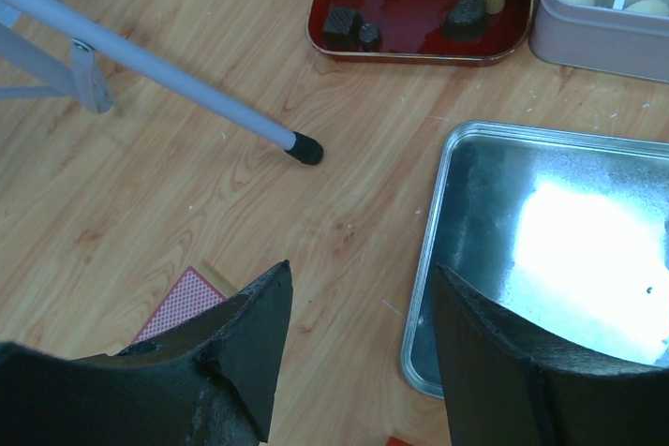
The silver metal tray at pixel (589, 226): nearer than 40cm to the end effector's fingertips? yes
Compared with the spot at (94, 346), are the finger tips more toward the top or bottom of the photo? top
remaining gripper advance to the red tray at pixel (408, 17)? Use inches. ~9.8in
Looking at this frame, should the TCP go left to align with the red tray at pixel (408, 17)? no
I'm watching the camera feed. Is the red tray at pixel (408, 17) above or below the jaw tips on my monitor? above
